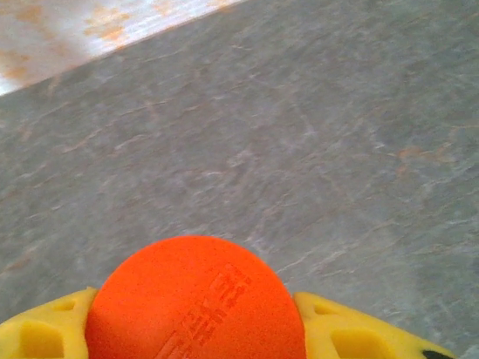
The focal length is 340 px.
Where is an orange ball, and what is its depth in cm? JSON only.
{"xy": [193, 318], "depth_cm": 7.7}
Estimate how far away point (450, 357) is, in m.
0.062
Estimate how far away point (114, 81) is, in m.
0.428
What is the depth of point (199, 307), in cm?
7.8
